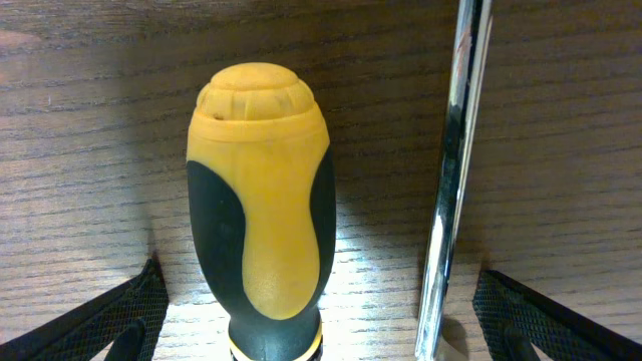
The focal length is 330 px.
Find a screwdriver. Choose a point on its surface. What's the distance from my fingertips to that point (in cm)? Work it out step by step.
Where the fingertips would meet: at (317, 298), depth ≈ 9.5 cm
Screwdriver: at (259, 160), depth ≈ 5.2 cm
Ahead = object depth - fingertip depth = 5.2 - 9.5 = -4.3 cm
Right of the fingertips ≈ -0.9 cm
Down from the fingertips ≈ -3.8 cm
Distance = √(ahead² + right² + down²) = √((-4.3)² + (-0.9)² + (-3.8)²) = 5.8 cm
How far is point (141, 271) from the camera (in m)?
0.094
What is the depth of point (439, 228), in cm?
8.7
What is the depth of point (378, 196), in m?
0.085
